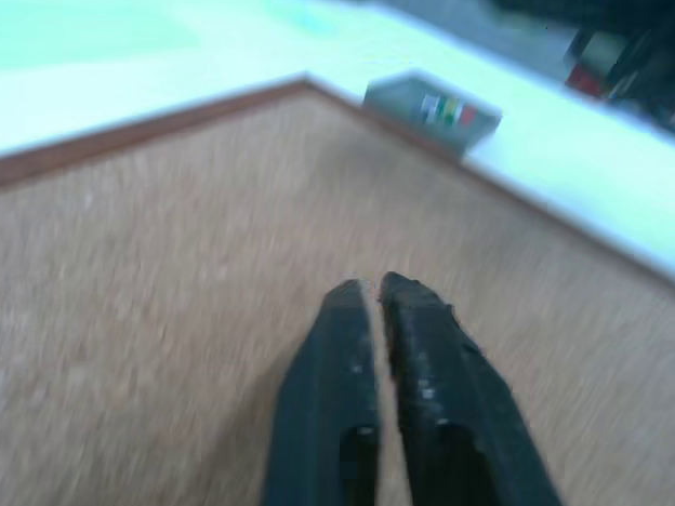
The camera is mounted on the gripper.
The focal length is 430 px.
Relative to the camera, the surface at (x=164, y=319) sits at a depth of 131 millimetres.
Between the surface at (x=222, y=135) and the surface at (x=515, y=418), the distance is 201 millimetres.
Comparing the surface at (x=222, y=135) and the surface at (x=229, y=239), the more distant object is the surface at (x=222, y=135).
